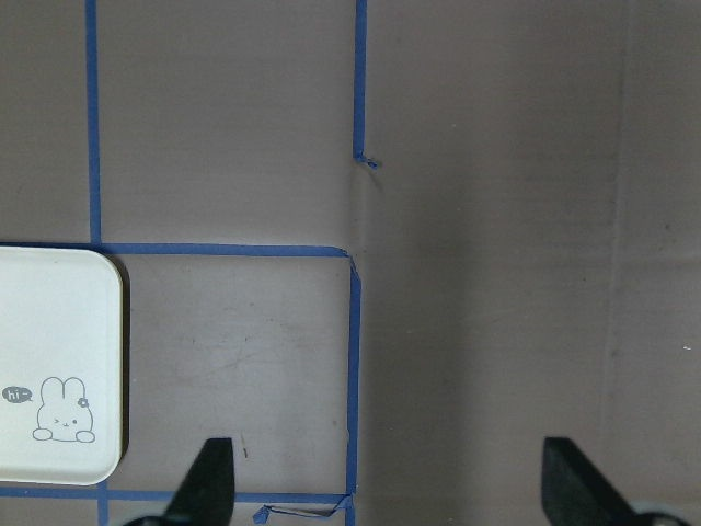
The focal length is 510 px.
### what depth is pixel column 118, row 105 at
I'd estimate 458 mm.

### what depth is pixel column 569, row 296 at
I'd estimate 475 mm.

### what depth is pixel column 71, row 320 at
I'd estimate 473 mm.

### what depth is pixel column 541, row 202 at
I'd estimate 467 mm.

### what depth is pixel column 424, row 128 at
I'd estimate 460 mm.

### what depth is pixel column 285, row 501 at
I'd estimate 491 mm.

